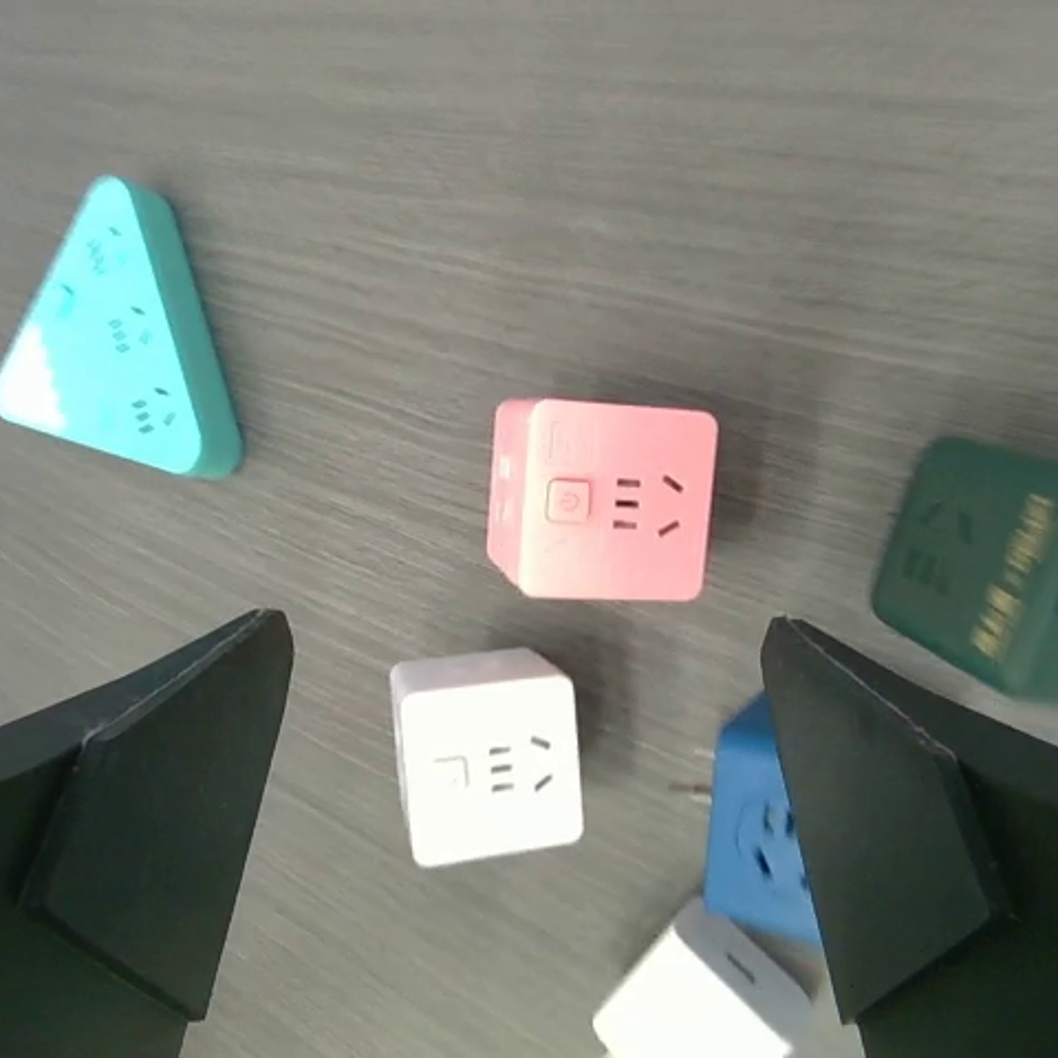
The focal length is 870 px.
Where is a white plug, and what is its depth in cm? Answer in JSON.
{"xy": [483, 721], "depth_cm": 28.6}
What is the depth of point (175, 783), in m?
0.10
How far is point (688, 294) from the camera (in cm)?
30.6
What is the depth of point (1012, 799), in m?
0.07
